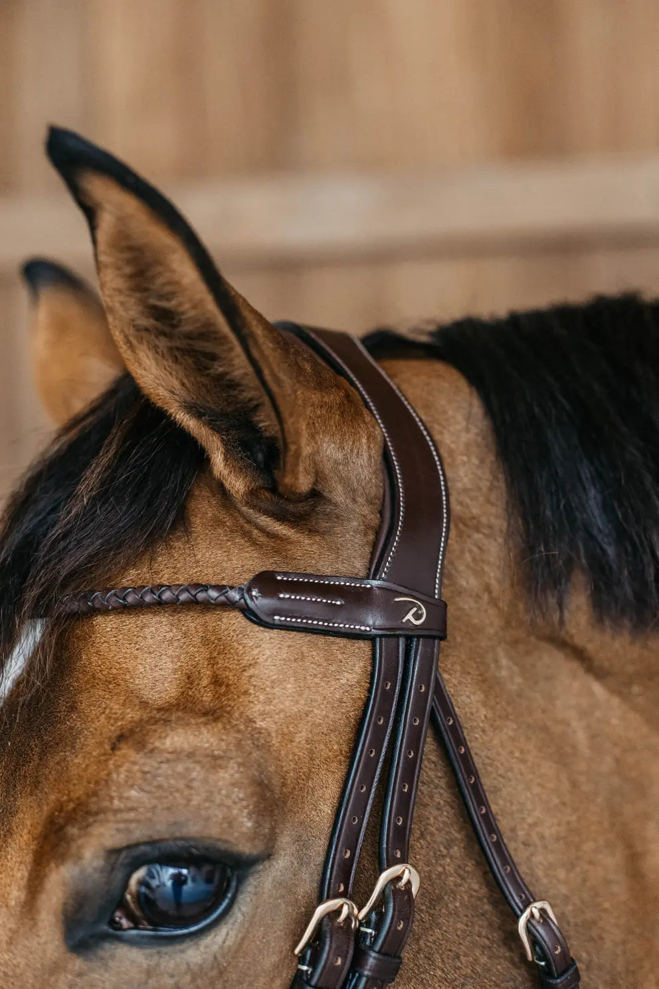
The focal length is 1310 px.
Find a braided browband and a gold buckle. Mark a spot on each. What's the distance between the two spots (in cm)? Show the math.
Braided browband: at (154, 597), depth ≈ 48.2 cm
Gold buckle: at (324, 912), depth ≈ 46.7 cm
Difference in the image plane ≈ 12.7 cm
Depth difference = 48.2 - 46.7 = 1.5 cm
Distance = sqrt(difference in the image plane^2 + depth difference^2) = sqrt(12.7^2 + 1.5^2) = 12.8 cm
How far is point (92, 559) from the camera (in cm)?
49.8
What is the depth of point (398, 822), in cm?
48.5
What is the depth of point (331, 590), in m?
0.487
